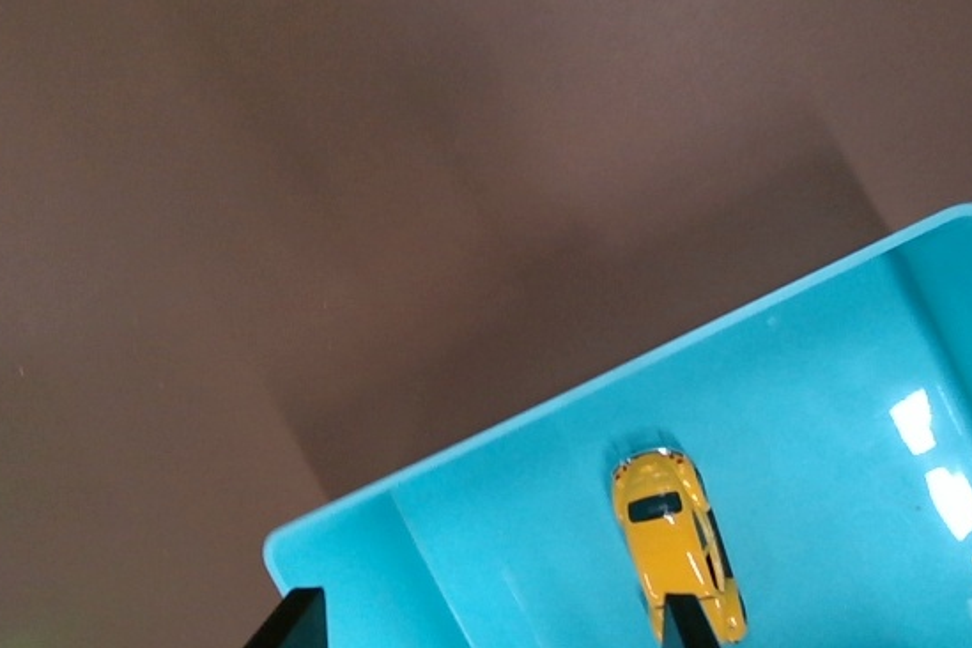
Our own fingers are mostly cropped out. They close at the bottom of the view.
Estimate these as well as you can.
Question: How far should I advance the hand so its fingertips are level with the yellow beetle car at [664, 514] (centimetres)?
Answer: 16.1

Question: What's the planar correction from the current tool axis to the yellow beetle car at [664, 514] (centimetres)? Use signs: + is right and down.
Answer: [7.0, 3.0]

